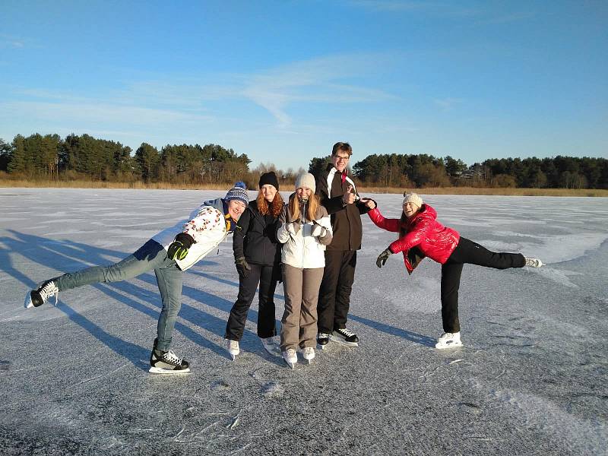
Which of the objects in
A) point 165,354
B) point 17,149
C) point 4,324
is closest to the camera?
point 165,354

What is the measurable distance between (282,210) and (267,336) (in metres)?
1.09

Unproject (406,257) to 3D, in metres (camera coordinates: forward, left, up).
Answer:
(3.78, -0.92, -0.26)

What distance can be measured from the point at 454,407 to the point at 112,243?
26.7 ft

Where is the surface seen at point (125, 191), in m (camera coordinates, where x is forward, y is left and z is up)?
(35.81, 15.18, 3.06)

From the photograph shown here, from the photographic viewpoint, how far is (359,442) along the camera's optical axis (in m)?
2.27

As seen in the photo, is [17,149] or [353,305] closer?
[353,305]

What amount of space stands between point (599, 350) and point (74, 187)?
149ft

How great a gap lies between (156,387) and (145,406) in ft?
0.85

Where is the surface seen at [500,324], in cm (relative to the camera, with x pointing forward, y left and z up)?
(429, -199, -98)

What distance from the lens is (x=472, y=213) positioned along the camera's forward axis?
59.3 feet

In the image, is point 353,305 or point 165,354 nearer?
point 165,354

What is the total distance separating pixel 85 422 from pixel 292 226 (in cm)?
186

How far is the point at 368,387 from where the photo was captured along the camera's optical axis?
2.93 meters

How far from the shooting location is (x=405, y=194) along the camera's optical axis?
388cm

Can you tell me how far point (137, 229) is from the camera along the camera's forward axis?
11.0 m

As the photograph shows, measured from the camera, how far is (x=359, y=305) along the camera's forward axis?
494cm

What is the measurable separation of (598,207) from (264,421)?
2913 cm

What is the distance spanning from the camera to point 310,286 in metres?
3.46

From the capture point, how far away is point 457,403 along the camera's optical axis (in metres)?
2.71

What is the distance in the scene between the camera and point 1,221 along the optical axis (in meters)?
12.1

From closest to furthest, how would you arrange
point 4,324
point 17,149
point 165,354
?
point 165,354 → point 4,324 → point 17,149

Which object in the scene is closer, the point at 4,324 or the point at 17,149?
the point at 4,324
